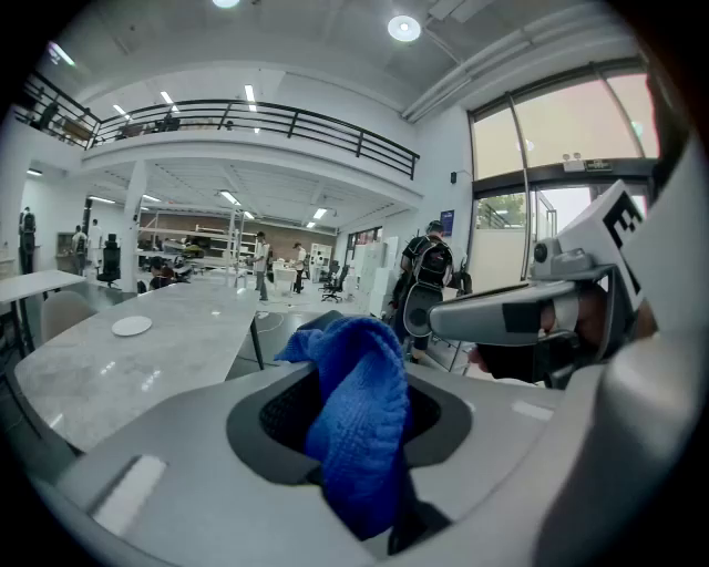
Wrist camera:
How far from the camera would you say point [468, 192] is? 86.5 inches
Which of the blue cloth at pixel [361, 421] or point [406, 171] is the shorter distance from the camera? The blue cloth at pixel [361, 421]
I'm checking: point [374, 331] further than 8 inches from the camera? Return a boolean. False
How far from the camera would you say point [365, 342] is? 3.7 inches
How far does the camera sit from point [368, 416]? 2.5 inches
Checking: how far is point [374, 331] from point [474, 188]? 130.6 inches
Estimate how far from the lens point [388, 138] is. 109.0 inches
